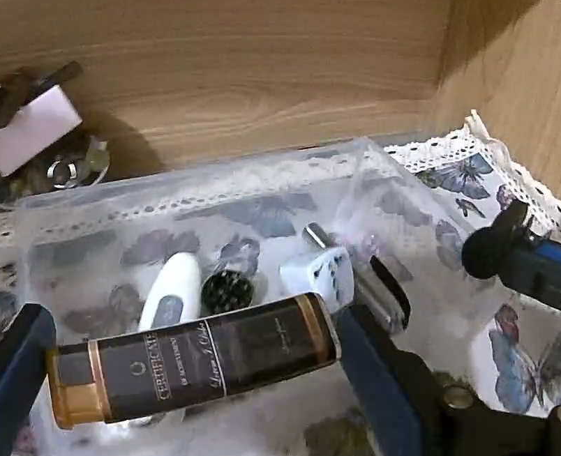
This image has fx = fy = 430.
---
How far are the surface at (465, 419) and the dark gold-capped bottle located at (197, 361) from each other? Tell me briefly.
About 6.6 centimetres, straight-line.
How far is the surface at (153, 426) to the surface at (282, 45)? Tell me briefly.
About 34.5 centimetres.
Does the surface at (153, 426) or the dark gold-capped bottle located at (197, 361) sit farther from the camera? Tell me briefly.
The surface at (153, 426), I'd say.
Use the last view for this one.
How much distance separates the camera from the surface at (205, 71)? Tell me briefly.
About 37.0 centimetres from the camera.
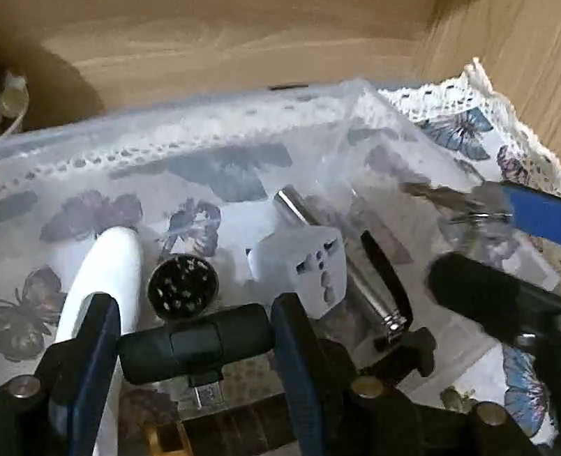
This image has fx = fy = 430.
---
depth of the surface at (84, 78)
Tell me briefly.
Roughly 28.4 centimetres.
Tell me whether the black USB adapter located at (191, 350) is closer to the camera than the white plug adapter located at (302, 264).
Yes
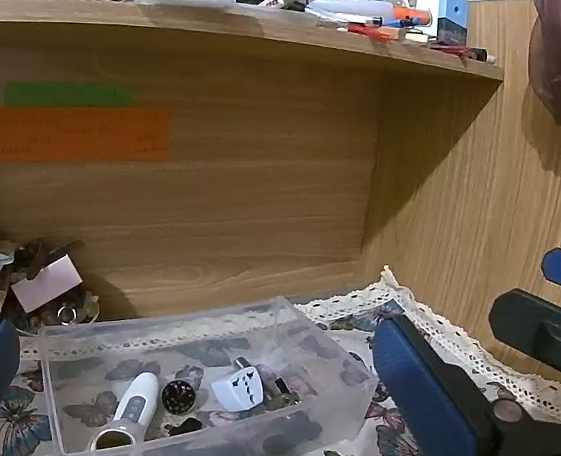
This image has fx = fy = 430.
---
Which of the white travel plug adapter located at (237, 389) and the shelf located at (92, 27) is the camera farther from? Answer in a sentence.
The white travel plug adapter is farther.
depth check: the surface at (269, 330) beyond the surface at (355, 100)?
No
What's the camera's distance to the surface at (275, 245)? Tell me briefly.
Approximately 60.7 centimetres.
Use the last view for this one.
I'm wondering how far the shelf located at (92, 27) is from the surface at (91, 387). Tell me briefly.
Estimated: 32.9 centimetres.
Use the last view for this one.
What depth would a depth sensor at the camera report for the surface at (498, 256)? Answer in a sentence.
That's 46.0 centimetres.
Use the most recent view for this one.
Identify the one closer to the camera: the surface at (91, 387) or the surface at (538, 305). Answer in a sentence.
The nearer one is the surface at (538, 305).
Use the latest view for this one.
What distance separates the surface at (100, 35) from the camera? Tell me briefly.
About 28.7 centimetres from the camera.
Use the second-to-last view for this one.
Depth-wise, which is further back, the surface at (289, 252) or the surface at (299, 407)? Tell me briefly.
The surface at (289, 252).
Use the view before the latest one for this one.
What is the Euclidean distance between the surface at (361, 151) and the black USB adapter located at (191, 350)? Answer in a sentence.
I get 18.7 centimetres.
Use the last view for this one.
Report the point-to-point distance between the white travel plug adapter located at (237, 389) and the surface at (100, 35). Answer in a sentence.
It comes to 32.1 centimetres.
